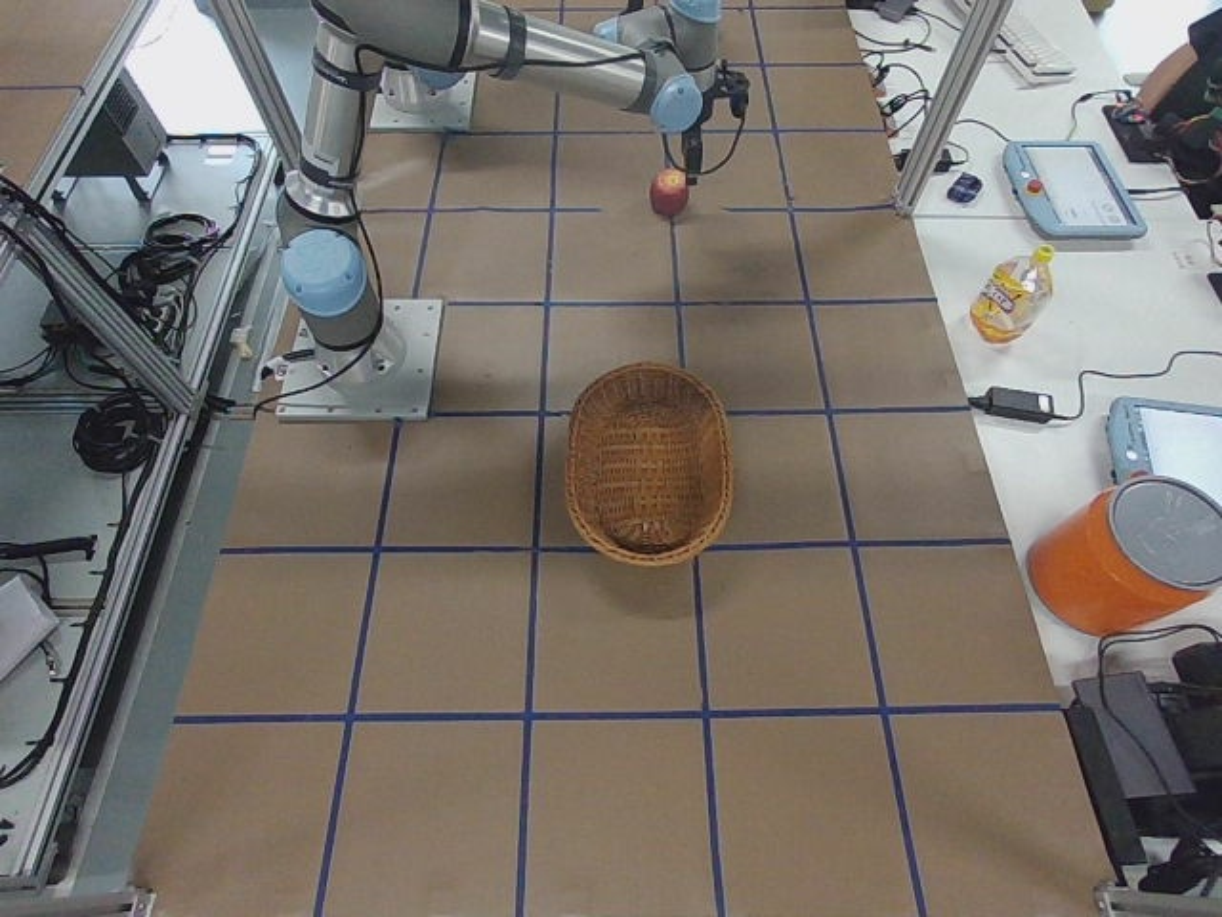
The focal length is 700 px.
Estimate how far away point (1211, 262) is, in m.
1.437
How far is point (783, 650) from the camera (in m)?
0.982
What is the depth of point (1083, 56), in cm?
178.9
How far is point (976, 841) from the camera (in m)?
0.868
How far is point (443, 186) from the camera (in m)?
1.449
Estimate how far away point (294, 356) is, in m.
1.220
